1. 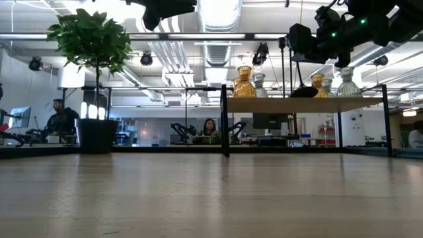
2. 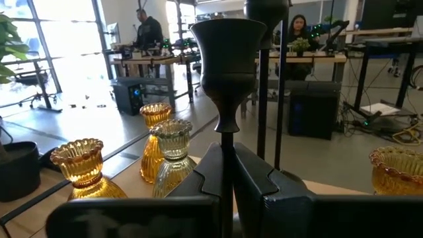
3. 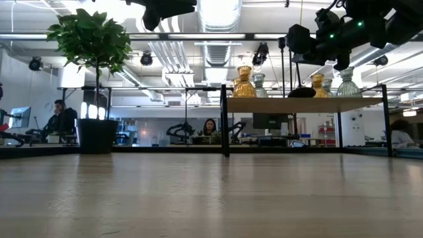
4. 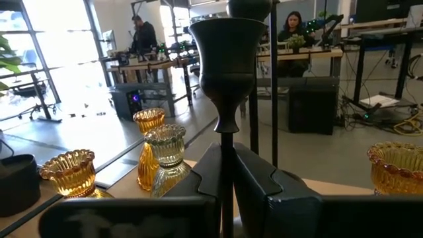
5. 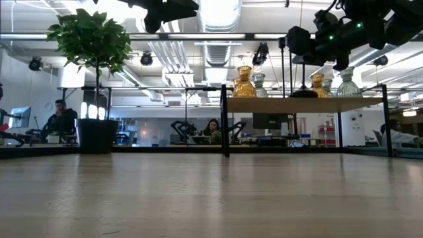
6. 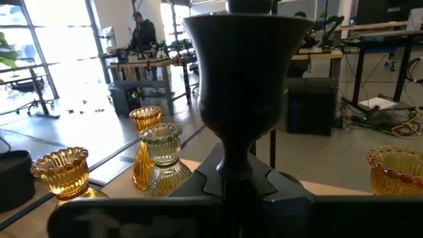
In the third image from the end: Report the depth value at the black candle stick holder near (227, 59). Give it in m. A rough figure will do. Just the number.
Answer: 0.1
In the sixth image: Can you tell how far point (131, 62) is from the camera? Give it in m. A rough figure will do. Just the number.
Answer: 3.5
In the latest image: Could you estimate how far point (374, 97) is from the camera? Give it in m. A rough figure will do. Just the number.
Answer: 2.9
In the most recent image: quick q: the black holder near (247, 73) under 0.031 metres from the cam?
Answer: no
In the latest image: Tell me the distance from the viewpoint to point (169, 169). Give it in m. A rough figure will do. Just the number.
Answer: 0.2
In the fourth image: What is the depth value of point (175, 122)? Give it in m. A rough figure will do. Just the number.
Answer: 3.2
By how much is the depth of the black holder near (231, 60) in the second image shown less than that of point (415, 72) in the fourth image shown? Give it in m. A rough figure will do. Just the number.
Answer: 2.2
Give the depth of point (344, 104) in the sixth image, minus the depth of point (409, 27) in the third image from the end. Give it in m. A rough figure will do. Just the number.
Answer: 0.6
